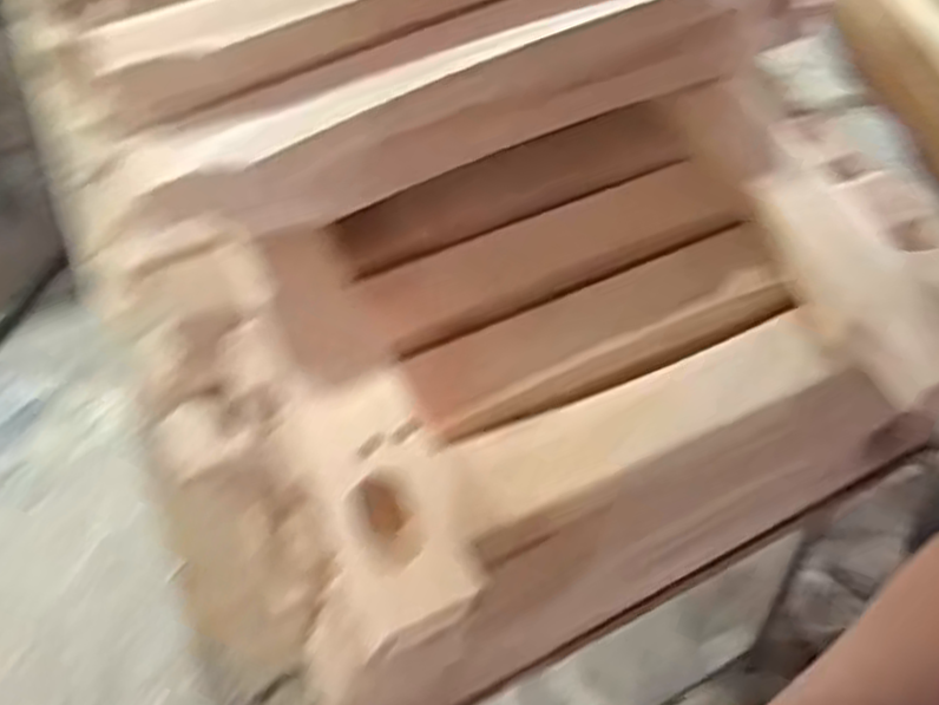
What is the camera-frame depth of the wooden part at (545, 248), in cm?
68.6
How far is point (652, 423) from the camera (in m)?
0.580
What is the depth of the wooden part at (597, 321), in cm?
64.7
